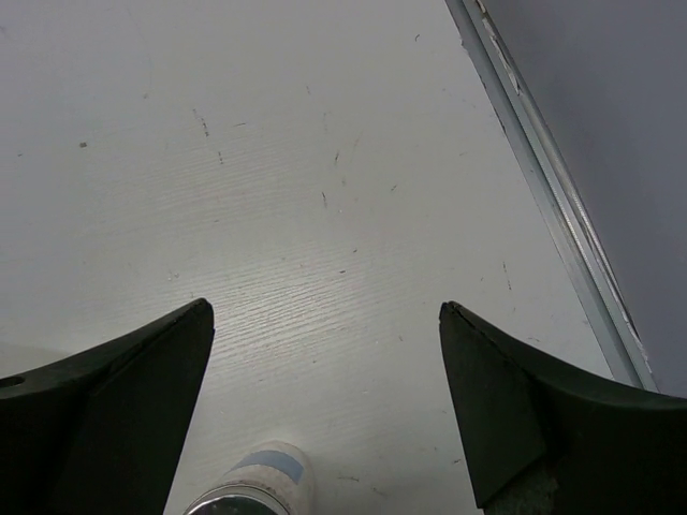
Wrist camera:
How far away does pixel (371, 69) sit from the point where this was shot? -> 42.0 centimeters
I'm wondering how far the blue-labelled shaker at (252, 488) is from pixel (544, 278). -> 29.4 centimeters
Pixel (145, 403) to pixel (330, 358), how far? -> 24.9 centimeters
